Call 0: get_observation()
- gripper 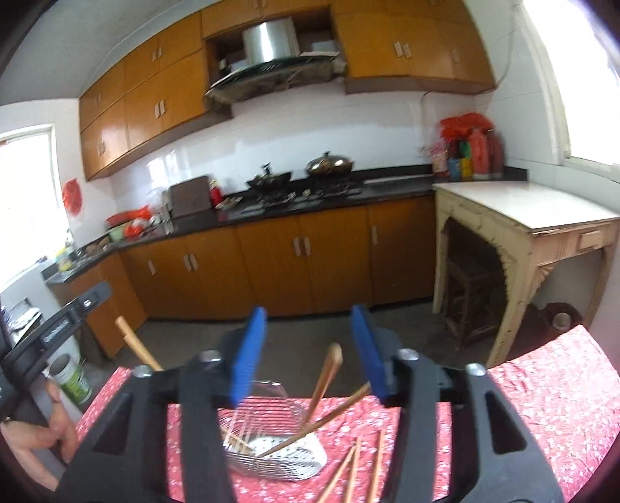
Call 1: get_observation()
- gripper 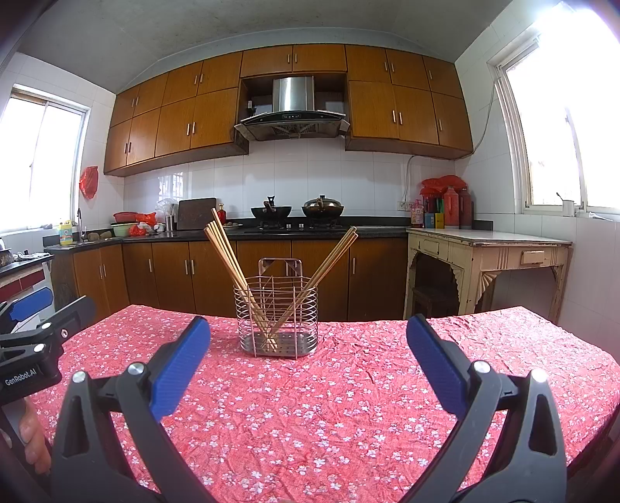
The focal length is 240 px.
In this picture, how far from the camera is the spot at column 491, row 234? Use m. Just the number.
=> 0.95
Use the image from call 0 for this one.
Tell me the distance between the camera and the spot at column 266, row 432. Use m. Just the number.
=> 0.30
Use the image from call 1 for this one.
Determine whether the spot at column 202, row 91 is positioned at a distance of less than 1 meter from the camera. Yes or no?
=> No
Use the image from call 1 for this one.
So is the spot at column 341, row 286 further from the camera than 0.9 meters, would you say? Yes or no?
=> Yes
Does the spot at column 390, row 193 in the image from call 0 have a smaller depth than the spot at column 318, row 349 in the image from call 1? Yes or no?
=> No
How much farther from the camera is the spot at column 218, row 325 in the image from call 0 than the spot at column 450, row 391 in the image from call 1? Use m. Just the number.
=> 1.56
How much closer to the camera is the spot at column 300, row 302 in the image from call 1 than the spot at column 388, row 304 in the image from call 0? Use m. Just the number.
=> 1.09
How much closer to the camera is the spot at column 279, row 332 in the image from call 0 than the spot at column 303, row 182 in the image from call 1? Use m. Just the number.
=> 0.57
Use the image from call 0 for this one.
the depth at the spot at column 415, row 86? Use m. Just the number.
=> 1.26
